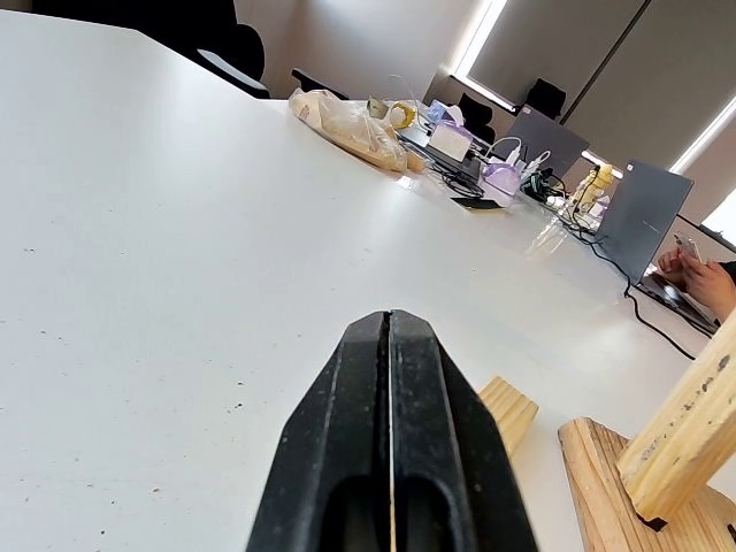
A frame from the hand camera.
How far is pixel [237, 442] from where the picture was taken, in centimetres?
14.3
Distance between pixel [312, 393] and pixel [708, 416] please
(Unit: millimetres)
210
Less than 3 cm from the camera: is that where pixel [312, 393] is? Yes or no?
No.
